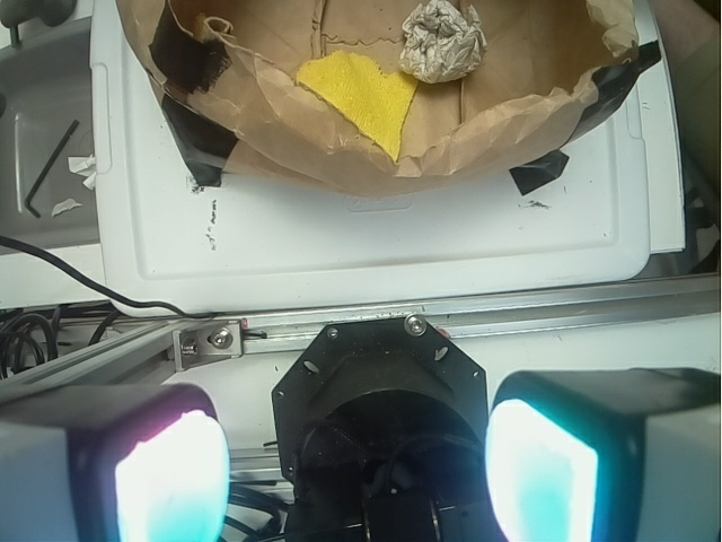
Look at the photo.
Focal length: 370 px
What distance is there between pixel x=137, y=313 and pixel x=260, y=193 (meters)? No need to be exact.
Around 0.14 meters
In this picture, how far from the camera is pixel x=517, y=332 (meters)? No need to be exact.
Around 0.29 meters
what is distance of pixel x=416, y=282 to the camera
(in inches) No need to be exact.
Around 11 inches
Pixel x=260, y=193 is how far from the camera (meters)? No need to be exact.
Around 0.29 meters
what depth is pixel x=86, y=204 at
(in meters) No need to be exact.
Around 0.31 meters
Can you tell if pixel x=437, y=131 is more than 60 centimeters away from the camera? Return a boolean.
False
